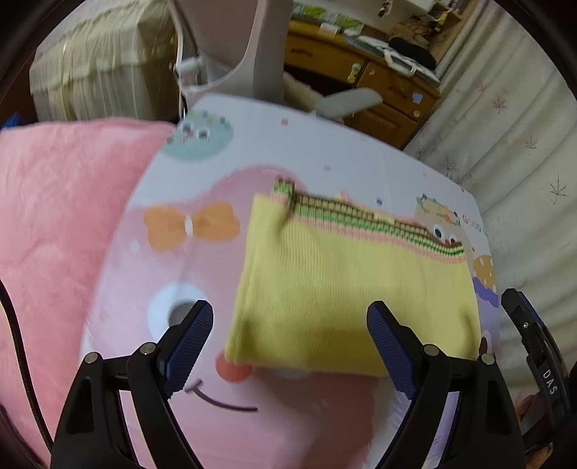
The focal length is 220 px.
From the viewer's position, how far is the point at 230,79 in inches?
12.83

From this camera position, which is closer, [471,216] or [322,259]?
[322,259]

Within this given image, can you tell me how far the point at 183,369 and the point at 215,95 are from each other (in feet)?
1.424

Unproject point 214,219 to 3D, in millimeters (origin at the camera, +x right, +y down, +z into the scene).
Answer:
(-81, -28, 236)

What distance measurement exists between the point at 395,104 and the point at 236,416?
1083mm

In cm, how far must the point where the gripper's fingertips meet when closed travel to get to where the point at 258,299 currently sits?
4.7

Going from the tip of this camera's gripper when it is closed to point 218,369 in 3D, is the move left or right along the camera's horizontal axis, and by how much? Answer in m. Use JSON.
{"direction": "left", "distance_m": 0.064}

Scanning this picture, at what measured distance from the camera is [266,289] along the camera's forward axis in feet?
0.574

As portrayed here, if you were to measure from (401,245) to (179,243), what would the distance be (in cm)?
25.4

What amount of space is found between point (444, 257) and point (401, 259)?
0.101m

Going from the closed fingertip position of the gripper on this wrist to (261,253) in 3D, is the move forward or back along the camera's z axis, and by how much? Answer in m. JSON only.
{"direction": "forward", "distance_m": 0.055}

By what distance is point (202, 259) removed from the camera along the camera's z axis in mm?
216

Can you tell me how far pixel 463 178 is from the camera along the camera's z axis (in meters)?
0.555

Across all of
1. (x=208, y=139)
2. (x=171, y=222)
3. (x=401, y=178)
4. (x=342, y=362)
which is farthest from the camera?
(x=401, y=178)

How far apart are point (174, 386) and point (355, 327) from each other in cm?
15.8

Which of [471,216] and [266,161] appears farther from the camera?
[471,216]

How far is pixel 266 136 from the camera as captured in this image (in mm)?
309

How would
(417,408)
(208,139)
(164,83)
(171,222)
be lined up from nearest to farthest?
(417,408) < (171,222) < (208,139) < (164,83)

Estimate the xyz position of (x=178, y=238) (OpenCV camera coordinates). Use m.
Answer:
(-0.116, -0.007, 0.218)

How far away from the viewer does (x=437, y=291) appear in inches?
9.35

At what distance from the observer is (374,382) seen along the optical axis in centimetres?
20.1

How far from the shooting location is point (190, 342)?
8.1cm

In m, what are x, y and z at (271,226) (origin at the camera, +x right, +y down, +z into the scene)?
(-0.014, -0.017, 0.197)

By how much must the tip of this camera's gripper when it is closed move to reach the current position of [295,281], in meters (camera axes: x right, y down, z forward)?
(0.007, -0.004, 0.051)

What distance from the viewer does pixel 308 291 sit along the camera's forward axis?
0.182 meters

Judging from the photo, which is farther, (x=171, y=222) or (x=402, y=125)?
(x=402, y=125)

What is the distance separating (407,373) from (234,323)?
128 millimetres
